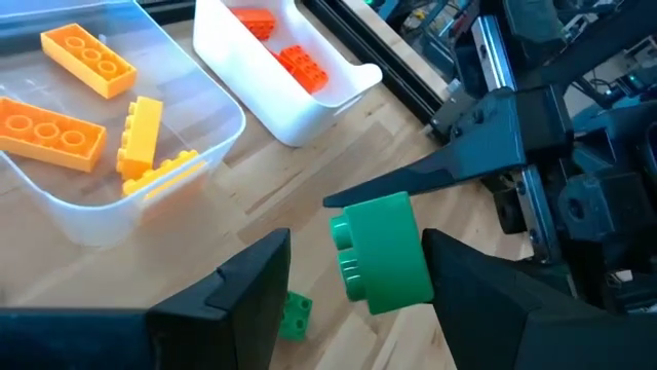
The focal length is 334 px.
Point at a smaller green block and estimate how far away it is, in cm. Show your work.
Position in the image: (296, 315)
Edges: (291, 340), (300, 294)
Size in the image = √((300 − 291)² + (340 − 294)²) = 47 px
Physical size ≈ 3.6 cm
Depth = focal length × physical size / size in the image = 334 × 3.6 / 47 = 25.6 cm
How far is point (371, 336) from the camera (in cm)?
31.4
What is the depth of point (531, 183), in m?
0.144
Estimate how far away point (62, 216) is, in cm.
19.4
